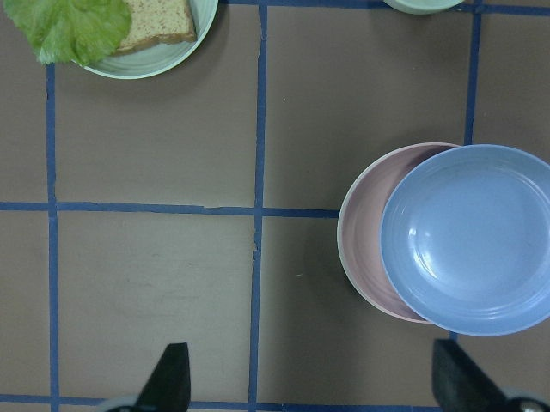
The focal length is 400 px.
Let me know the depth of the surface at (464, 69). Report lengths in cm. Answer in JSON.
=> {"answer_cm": 46.2}
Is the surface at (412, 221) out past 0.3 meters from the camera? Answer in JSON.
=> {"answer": true}
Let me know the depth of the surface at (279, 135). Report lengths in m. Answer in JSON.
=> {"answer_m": 0.464}
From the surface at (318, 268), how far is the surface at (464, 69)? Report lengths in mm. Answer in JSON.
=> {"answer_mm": 287}
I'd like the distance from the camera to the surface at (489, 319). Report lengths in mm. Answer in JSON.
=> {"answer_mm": 443}
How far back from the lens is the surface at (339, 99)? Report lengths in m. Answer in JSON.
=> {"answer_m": 0.462}
